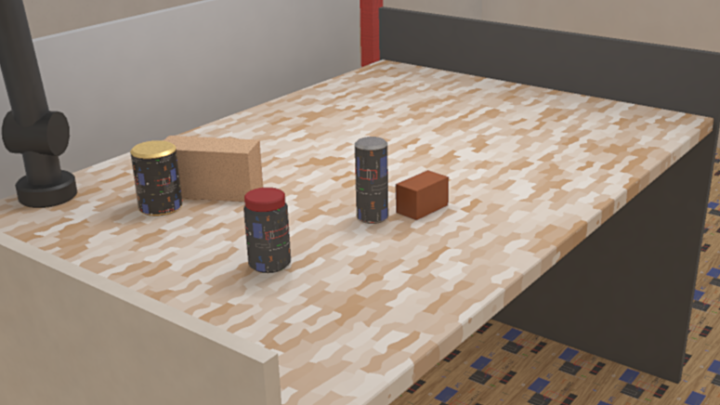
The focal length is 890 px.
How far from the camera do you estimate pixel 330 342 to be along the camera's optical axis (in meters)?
1.118

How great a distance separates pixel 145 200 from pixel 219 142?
0.542 ft

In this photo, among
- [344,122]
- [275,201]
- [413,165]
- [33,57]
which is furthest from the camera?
[344,122]

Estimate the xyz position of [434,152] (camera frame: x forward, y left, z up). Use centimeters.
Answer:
(172.5, -14.5, 9.7)

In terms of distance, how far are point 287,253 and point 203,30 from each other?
0.855 meters

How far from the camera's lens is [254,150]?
152.0cm

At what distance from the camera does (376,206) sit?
4.654 feet

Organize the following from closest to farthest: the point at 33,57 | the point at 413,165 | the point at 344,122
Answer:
the point at 33,57
the point at 413,165
the point at 344,122

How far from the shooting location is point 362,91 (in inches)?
83.08

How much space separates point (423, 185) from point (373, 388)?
0.489m

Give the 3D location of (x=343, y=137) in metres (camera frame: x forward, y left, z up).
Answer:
(1.820, 0.034, 0.134)

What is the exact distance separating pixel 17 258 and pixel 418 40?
1.436 metres

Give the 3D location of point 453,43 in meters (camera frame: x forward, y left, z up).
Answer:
(2.217, -0.235, 0.399)

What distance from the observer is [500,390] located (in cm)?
214.2

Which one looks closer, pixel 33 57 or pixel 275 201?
pixel 275 201

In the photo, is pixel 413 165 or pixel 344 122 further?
pixel 344 122

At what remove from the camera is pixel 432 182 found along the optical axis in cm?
145.0

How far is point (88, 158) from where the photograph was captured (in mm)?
1807

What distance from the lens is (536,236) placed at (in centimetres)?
137.9

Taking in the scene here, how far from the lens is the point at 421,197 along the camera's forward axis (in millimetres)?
1433

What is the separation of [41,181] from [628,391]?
1424 mm

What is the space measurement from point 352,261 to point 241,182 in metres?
0.299
